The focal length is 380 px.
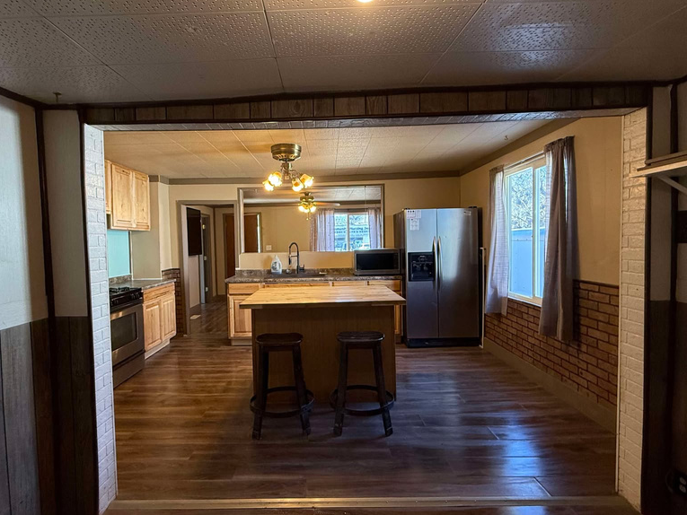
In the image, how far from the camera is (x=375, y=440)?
2.62 m

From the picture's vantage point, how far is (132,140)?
10.5 feet

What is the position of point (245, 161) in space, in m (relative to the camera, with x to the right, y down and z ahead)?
(-1.17, -1.13, 4.35)

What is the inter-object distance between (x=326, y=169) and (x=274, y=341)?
2939 mm

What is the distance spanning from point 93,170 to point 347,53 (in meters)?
1.43

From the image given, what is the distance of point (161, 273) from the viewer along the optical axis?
4968mm

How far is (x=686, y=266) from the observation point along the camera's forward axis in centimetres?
187

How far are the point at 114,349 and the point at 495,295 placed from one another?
3921mm

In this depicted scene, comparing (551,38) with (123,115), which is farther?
(123,115)

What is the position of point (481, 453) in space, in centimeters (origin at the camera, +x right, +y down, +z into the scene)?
(87, 125, 248)

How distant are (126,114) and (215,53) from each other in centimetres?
77

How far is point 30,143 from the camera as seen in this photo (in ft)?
5.63

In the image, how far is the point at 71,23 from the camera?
114 centimetres

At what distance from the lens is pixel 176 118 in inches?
73.0

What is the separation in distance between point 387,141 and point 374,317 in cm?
168

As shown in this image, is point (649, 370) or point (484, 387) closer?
point (649, 370)

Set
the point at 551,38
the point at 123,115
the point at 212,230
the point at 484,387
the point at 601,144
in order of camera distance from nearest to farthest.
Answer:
the point at 551,38
the point at 123,115
the point at 601,144
the point at 484,387
the point at 212,230

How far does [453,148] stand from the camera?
159 inches

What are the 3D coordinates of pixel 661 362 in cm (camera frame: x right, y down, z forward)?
(153, 51, 193)

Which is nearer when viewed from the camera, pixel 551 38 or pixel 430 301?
pixel 551 38

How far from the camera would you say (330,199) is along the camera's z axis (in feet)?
25.0

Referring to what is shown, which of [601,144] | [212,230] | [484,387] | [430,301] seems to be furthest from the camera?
[212,230]

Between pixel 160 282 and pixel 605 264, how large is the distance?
182 inches
